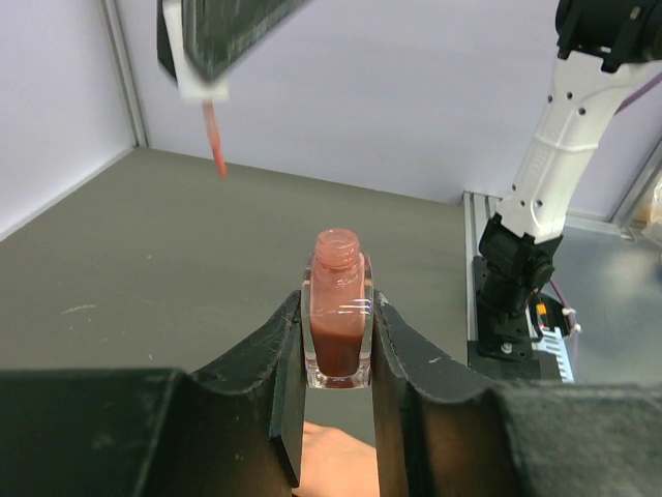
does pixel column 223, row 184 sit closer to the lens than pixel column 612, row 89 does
no
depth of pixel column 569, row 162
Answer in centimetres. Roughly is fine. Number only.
41
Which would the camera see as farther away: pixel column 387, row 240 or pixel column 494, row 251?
pixel column 387, row 240
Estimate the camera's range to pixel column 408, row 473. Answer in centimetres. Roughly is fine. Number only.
6
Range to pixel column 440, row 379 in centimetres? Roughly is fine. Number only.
7
